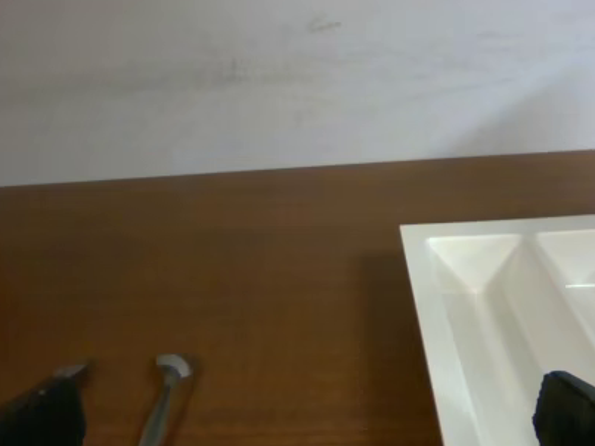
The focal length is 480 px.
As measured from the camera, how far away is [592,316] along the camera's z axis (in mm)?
337

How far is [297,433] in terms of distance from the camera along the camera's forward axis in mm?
282

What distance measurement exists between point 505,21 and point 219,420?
0.50 meters

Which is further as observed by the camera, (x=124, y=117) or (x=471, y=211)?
(x=124, y=117)

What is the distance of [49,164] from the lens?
0.65 meters

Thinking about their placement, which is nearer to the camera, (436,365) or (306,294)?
(436,365)

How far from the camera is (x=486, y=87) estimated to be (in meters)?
0.56

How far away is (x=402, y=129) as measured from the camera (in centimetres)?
58.9

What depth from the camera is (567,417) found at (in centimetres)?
8.2

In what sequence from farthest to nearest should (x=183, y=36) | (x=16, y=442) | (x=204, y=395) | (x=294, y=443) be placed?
(x=183, y=36), (x=204, y=395), (x=294, y=443), (x=16, y=442)

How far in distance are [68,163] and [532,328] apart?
1.915 feet

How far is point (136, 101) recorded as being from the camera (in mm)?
597

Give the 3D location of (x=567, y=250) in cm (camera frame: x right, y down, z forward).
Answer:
(20.4, 2.1, 35.2)

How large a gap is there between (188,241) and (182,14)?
26.1cm

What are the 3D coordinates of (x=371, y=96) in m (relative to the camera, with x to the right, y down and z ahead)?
(0.089, -0.151, 0.573)

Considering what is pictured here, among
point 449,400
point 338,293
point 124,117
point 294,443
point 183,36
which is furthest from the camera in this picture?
point 124,117

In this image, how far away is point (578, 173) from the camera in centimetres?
52.7

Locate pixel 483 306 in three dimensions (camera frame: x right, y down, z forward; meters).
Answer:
(0.143, 0.064, 0.361)

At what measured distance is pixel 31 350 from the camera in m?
0.37

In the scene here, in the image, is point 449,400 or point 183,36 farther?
point 183,36

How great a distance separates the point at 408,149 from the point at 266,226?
0.22 meters

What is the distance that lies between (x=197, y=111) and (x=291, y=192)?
0.16 m

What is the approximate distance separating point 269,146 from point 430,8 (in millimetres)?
245
